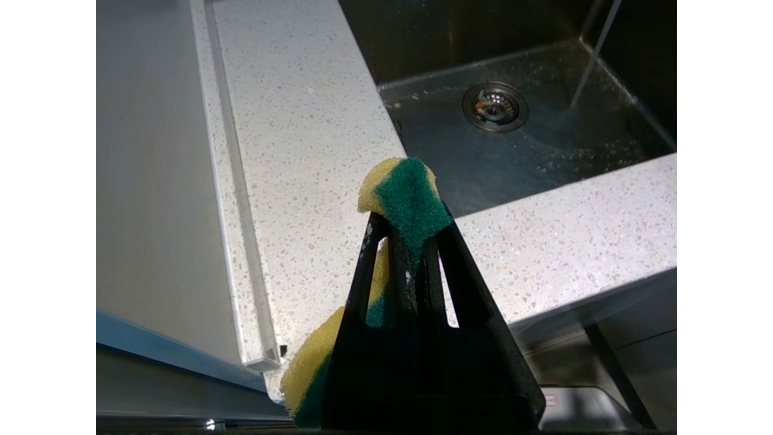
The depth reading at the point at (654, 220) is 34 centimeters.
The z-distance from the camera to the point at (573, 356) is 106 centimeters.
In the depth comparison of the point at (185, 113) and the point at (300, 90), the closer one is the point at (185, 113).
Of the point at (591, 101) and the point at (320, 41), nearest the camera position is the point at (320, 41).
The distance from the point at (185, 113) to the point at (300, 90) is 16 centimeters.
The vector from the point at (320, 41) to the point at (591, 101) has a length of 50 centimeters.
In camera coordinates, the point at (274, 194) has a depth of 36 centimeters.
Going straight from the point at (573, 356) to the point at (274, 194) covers 101 centimeters.
